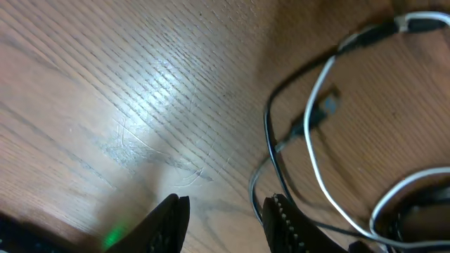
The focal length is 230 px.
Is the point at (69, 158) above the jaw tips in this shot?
Yes.

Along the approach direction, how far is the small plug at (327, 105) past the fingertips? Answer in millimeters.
Approx. 96 mm.

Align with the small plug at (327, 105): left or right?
Right, as far as I can tell.

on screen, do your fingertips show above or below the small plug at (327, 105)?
In the shot, the fingertips are below the small plug at (327, 105).

